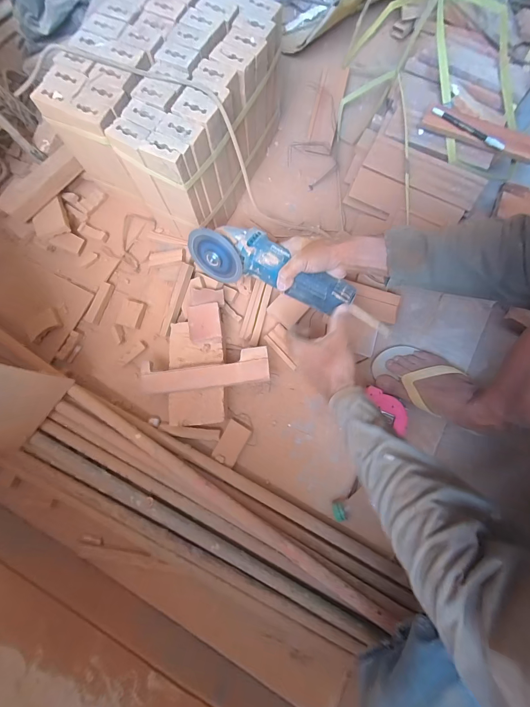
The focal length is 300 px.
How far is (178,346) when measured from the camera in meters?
0.57

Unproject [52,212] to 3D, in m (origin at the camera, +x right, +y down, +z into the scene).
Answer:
(-0.449, -0.304, 0.624)

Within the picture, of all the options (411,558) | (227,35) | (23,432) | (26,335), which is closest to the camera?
(411,558)

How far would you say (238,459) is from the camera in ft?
1.93

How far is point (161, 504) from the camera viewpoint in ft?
1.78

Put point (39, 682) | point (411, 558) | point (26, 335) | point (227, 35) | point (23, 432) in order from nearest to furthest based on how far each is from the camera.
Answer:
point (411, 558)
point (39, 682)
point (227, 35)
point (23, 432)
point (26, 335)

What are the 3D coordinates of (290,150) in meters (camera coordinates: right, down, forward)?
(0.058, -0.468, 0.654)

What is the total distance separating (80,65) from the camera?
450mm

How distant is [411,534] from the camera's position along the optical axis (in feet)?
0.95

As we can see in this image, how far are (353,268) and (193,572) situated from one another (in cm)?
56.3

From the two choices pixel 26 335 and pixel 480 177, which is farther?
pixel 26 335

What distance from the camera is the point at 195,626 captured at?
1.828 ft

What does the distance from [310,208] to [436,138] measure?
27.5 cm

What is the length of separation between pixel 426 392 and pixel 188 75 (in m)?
0.65

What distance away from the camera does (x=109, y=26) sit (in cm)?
45.2

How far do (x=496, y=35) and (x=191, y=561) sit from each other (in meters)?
1.25

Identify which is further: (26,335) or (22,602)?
(26,335)

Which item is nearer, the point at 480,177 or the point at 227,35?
the point at 227,35

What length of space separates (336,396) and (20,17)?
1031 millimetres

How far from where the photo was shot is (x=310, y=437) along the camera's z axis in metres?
0.59

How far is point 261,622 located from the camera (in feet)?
1.77

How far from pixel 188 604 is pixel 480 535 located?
1.622ft

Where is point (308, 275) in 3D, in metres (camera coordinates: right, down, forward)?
(0.066, -0.121, 0.447)
